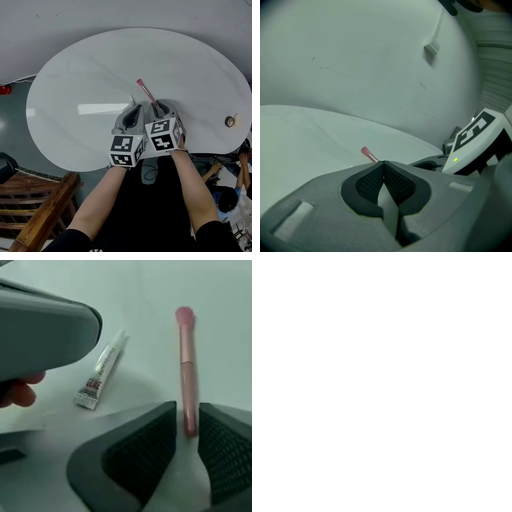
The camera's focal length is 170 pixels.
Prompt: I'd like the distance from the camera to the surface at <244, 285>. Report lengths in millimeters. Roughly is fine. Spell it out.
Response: One hundred fifty-seven millimetres

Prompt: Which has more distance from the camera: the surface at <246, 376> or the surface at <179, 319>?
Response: The surface at <179, 319>

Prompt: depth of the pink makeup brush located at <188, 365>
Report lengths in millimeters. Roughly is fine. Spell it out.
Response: One hundred thirty millimetres

